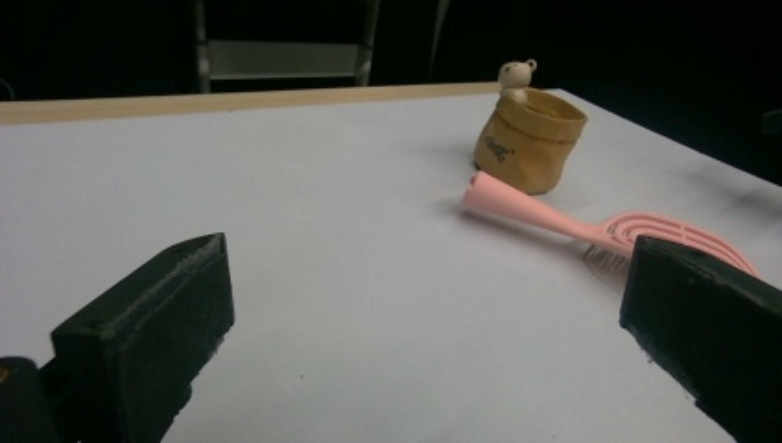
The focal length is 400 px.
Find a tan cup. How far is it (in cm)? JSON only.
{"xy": [530, 133], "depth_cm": 33.5}
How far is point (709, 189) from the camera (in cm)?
48.5
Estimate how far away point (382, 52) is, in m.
2.036
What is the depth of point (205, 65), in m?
1.555
